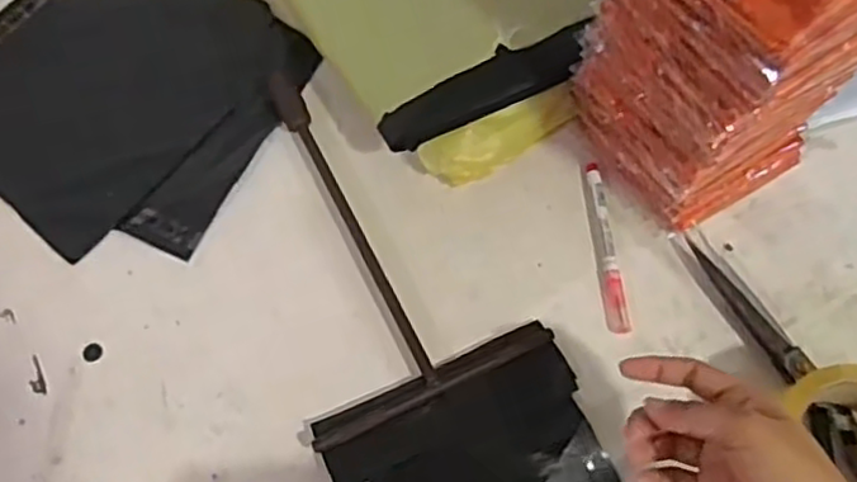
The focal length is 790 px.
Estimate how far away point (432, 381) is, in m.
0.591
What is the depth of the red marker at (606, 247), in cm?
59.7
